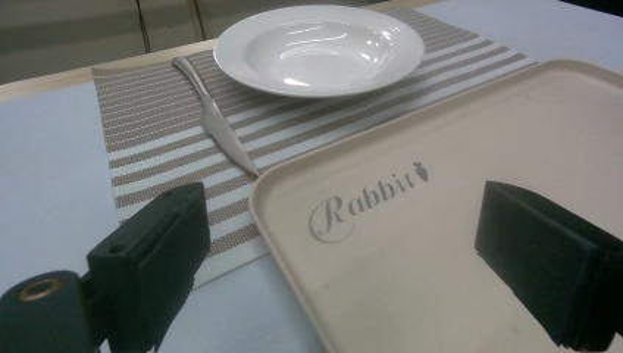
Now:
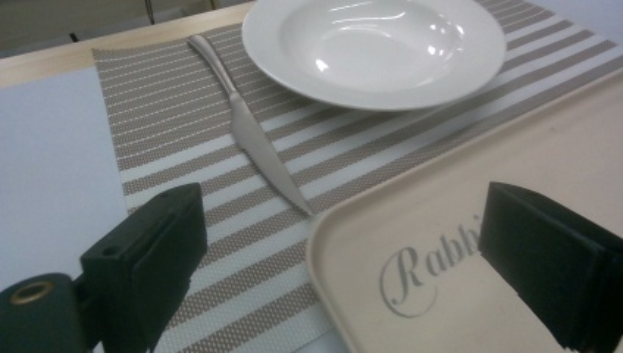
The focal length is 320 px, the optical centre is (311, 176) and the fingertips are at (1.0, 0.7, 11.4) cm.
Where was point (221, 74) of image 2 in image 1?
[197, 83]
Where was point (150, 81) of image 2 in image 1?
[138, 91]
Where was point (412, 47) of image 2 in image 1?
[353, 60]
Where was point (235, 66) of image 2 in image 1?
[210, 79]
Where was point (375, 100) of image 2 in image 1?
[321, 91]
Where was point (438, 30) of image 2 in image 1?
[373, 44]
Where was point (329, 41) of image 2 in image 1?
[287, 58]
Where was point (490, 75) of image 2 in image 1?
[412, 67]
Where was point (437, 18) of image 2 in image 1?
[371, 35]
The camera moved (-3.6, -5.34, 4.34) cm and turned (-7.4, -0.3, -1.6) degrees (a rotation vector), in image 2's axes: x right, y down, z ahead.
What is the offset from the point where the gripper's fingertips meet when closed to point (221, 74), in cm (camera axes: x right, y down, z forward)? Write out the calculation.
Match in image 1: (197, 83)
Lens distortion: small
Corrected for the turn = (197, 83) rotated by (7.4, 0.3, 1.6) degrees = (197, 33)
Disparity in y = 33 − 74 = -41 px
Pixels from centre = 33 − 176 = -143 px
Depth = (focal length × move down − pixels from centre × move ahead) ÷ disparity = (320 × (-5.34) − (-143) × 4.34) ÷ (-41) = (-1708.8 − (-620.62)) ÷ (-41) = -1088.18 ÷ (-41) = 26.5 cm
Right of the camera = (x − centre x) × depth ÷ focal length = (221 − 311) × 26.5 ÷ 320 = -7.5 cm
Down from the camera = (y − centre y) × depth ÷ focal length = (74 − 176) × 26.5 ÷ 320 = -8.4 cm
Offset = (right, down, depth) − fingertips = (-7.5, -8.4, 26.5) − (1.0, 0.7, 11.4) = (-8.5, -9.1, 15.1) cm
Between the fingers? no
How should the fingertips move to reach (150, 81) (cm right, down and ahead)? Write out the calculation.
Match in image 1: (138, 91)
Lens distortion: small
Corrected for the turn = (138, 91) rotated by (7.4, 0.3, 1.6) degrees = (136, 40)
Disparity in y = 40 − 81 = -41 px
Pixels from centre = 40 − 176 = -136 px
Depth = (focal length × move down − pixels from centre × move ahead) ÷ disparity = (320 × (-5.34) − (-136) × 4.34) ÷ (-41) = (-1708.8 − (-590.24)) ÷ (-41) = -1118.56 ÷ (-41) = 27.3 cm
Right of the camera ≈ -13.9 cm
Down from the camera ≈ -8.2 cm
Offset = (right, down, depth) − fingertips = (-13.9, -8.2, 27.3) − (1.0, 0.7, 11.4) = (-14.9, -8.9, 15.9) cm
Between the fingers? no
